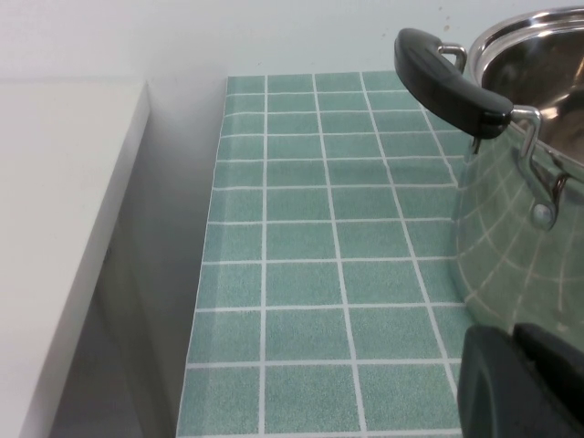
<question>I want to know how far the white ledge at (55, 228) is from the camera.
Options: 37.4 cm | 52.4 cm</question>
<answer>37.4 cm</answer>
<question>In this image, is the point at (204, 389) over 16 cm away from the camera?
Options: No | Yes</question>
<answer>Yes</answer>
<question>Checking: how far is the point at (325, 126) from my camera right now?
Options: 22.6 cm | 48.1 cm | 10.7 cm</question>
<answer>48.1 cm</answer>
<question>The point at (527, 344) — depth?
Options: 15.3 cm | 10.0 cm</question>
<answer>10.0 cm</answer>
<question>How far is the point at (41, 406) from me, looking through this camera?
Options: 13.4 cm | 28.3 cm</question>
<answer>28.3 cm</answer>
